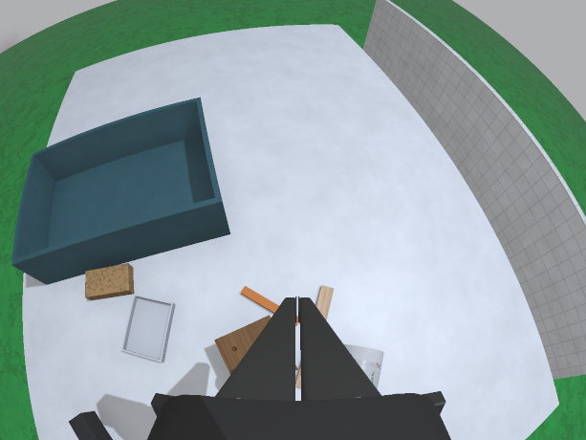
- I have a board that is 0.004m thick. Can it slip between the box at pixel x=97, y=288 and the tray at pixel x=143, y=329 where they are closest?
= Yes
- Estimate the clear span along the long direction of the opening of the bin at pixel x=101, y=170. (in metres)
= 0.308
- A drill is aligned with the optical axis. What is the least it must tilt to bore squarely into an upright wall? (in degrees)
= 61
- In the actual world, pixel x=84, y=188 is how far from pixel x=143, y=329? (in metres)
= 0.277
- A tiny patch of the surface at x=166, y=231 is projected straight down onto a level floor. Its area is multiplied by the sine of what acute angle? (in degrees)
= 0
